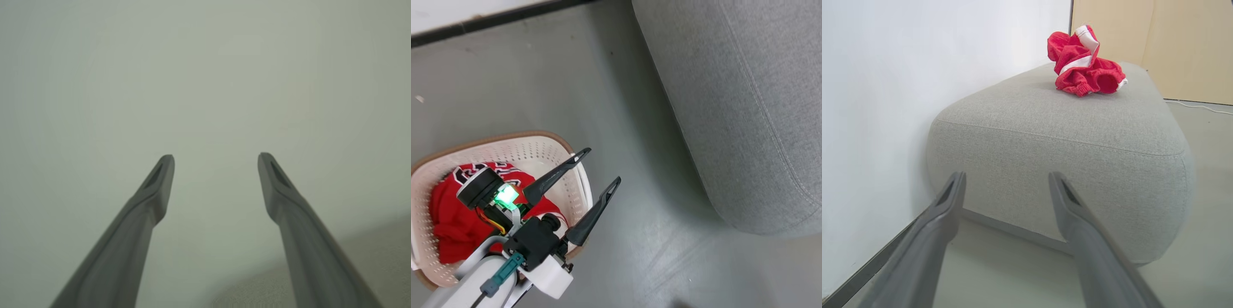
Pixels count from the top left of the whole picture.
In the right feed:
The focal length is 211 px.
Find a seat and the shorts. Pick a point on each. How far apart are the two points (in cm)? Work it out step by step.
Seat: at (1058, 128), depth ≈ 37.0 cm
Shorts: at (1084, 64), depth ≈ 45.2 cm
Offset in the image plane ≈ 16.5 cm
Depth offset = 45.2 - 37.0 = 8.2 cm
Total distance = √(offset in the image plane² + depth offset²) = √(16.5² + 8.2²) = 18.4 cm
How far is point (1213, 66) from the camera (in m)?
1.488
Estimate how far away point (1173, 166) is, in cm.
31.0
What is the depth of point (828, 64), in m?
0.333
